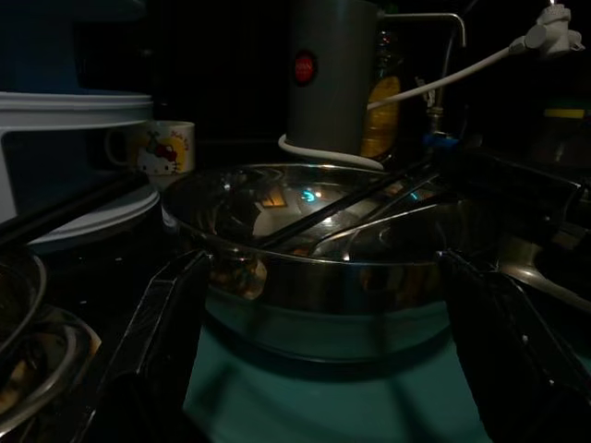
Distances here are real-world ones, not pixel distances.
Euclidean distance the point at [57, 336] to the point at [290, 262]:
10.9 centimetres
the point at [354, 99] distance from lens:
53.0 centimetres
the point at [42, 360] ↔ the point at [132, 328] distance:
11.0 centimetres
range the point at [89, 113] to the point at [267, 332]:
25.6 centimetres
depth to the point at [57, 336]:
15.8 centimetres
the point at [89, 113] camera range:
30.5 centimetres
